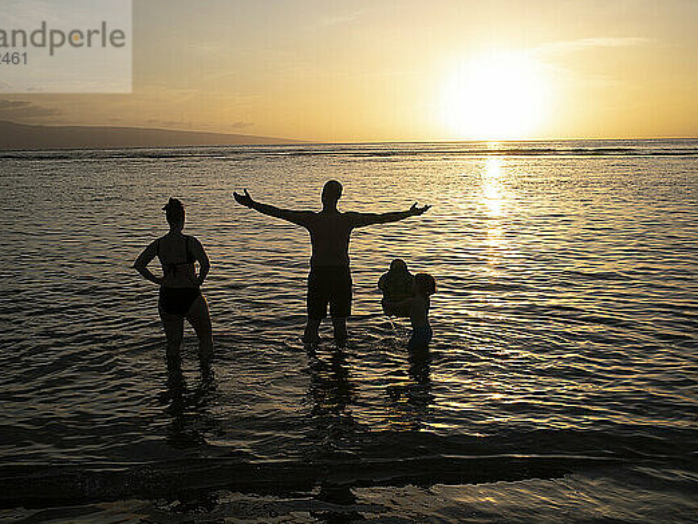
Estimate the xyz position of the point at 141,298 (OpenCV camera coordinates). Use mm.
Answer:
(-4486, 781, 13919)

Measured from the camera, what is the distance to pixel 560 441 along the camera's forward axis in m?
6.85

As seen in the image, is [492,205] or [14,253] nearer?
[14,253]

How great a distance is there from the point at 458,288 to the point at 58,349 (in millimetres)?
8454

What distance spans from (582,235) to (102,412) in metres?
19.4

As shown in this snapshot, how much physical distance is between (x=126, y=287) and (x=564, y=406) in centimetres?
1068

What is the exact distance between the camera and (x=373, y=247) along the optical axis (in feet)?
71.2

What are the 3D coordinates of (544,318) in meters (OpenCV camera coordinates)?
(3.58, 1.03, 11.98)

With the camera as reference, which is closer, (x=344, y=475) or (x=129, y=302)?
(x=344, y=475)

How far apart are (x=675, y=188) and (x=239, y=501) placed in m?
44.2

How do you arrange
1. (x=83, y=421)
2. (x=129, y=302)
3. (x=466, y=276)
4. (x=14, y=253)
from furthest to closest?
(x=14, y=253) → (x=466, y=276) → (x=129, y=302) → (x=83, y=421)

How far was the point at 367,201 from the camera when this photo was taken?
37732 mm

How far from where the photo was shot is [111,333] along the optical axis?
11.1m

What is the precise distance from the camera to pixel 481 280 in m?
15.6

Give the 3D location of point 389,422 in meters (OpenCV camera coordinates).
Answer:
(0.45, 1.81, 7.34)

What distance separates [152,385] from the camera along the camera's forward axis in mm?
8590

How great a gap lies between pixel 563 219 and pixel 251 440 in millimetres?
24273

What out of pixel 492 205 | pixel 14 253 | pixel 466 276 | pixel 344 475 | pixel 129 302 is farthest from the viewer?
pixel 492 205

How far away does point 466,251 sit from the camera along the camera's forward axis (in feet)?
66.5

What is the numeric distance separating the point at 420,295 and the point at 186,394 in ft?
12.3

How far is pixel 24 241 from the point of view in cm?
2257

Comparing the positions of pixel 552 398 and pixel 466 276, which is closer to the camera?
pixel 552 398

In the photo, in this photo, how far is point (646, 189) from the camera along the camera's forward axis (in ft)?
142
